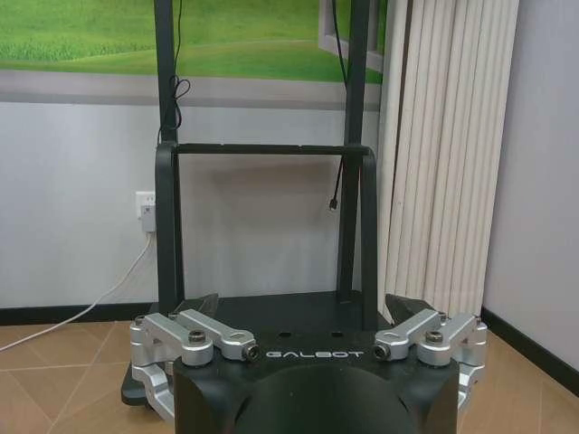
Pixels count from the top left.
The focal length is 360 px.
Guess how far pixel x=384, y=103 is from the lens.
106.6 cm
Need depth of pixel x=137, y=85 from the camera.
102.6 cm
How far off is the black TV stand seen at x=261, y=225 from whoever took this picture?
117.9 cm
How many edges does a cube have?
A cube has twelve edges.
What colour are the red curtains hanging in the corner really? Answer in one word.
Cream
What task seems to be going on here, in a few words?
No clear task; gripper is empty
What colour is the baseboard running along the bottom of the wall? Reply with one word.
Black
